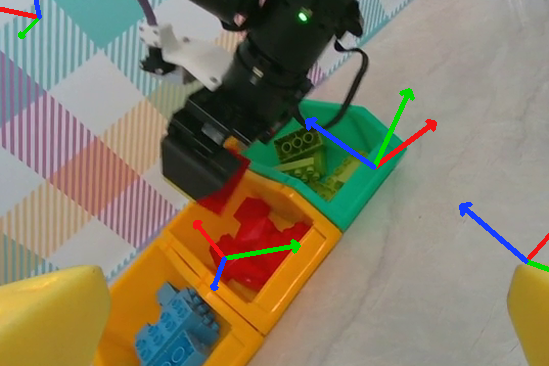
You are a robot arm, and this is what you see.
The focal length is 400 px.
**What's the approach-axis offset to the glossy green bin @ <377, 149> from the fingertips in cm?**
Estimated 31.8 centimeters.

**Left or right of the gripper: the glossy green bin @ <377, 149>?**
My answer: right.

